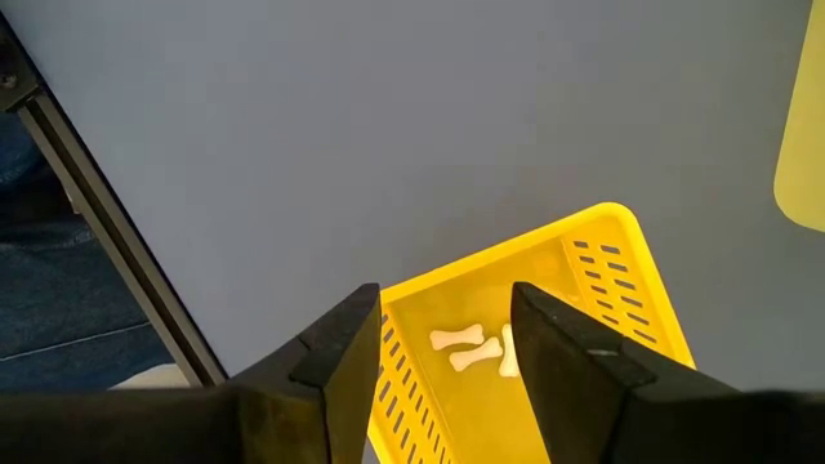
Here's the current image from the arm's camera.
Query: What's the distance to the yellow basket located at (451, 416) from the camera position? Tell me briefly.
Result: Close to 211 millimetres.
Query: Is the closest approach of the TCP's axis to the yellow basket located at (451, 416) within 40 millimetres?
Result: no
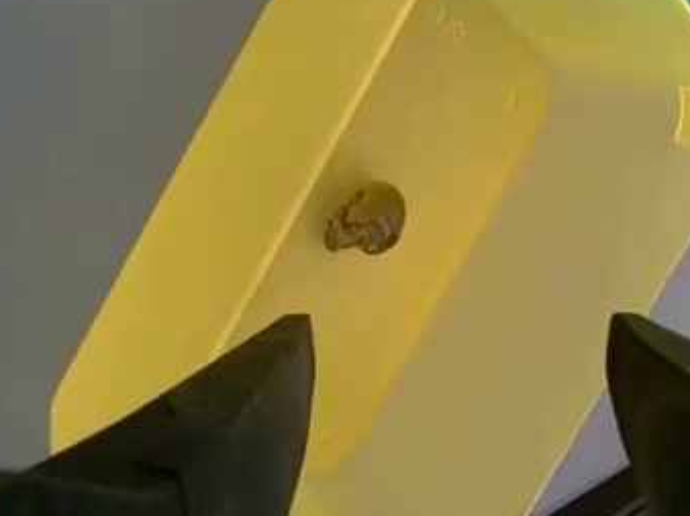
Query: What's the distance to the pale yellow bin located at (482, 68) from the camera position? Tell me briefly.
Result: Close to 210 millimetres.
